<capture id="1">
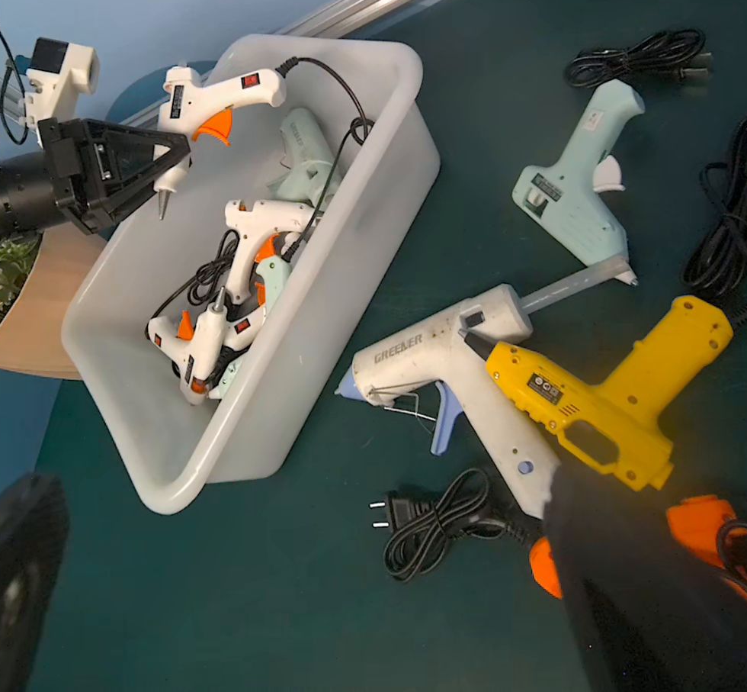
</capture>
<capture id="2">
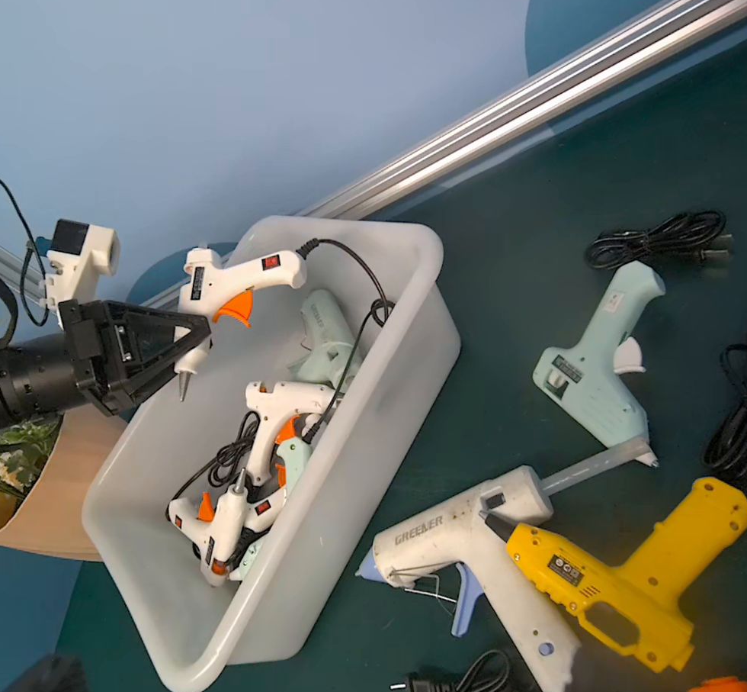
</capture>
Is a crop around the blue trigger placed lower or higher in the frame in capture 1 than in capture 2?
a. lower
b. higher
b. higher
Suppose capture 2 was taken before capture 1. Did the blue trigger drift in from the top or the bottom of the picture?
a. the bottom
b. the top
a. the bottom
